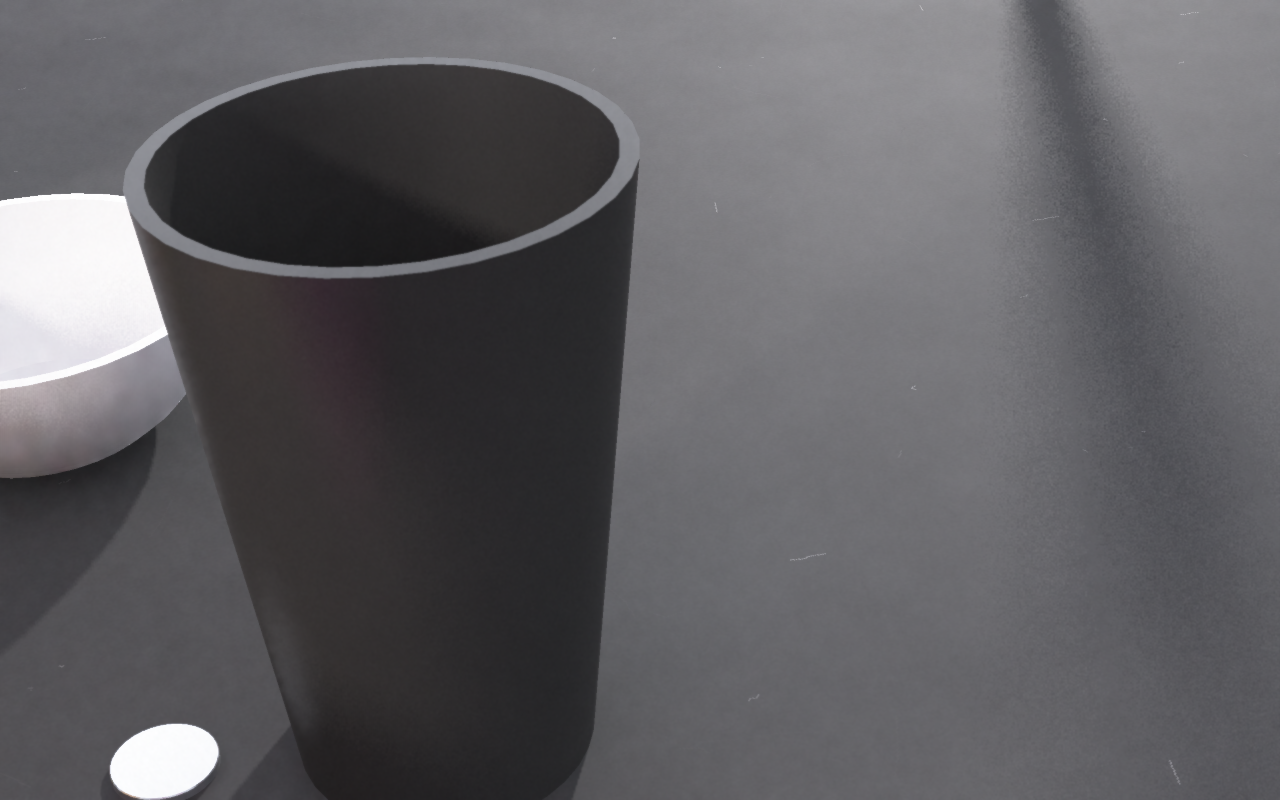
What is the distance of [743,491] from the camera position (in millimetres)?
397

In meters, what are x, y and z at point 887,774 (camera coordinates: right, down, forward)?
(0.043, 0.065, 0.324)

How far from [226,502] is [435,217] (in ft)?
0.207

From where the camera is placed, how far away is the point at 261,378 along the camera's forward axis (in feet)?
0.853

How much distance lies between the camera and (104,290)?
17.59 inches

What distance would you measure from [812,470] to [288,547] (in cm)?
15.2

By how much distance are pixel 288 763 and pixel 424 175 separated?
10.7 centimetres

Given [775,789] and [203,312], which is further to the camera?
[775,789]

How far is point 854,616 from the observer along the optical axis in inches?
14.22

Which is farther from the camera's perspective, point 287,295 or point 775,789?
point 775,789

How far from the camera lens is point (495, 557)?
281mm

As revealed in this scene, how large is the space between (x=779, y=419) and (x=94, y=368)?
149mm

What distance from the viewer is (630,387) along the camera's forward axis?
1.424 feet

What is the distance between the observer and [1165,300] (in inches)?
18.16

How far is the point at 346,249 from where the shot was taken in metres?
0.319

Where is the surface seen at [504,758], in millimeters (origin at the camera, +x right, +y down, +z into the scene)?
(-23, 60, 309)

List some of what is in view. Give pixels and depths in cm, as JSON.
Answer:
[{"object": "coin", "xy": [165, 763], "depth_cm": 32.9}]

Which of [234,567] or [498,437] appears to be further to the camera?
[234,567]
